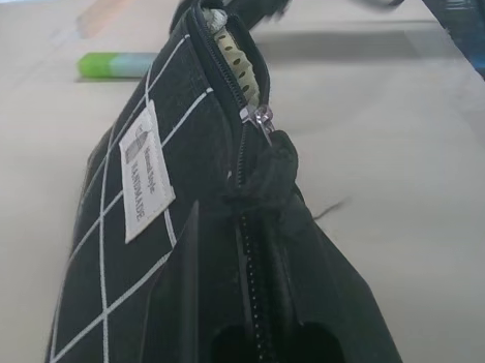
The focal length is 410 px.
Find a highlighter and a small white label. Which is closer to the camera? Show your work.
Highlighter: at (119, 63), depth ≈ 35.7 cm
Small white label: at (147, 170), depth ≈ 14.5 cm
Compare the depths: 14.5 < 35.7
Closer: small white label
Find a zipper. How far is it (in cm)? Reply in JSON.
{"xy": [260, 241], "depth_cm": 6.9}
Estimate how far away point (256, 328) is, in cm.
6.1
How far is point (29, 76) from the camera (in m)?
0.419
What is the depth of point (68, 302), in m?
0.151
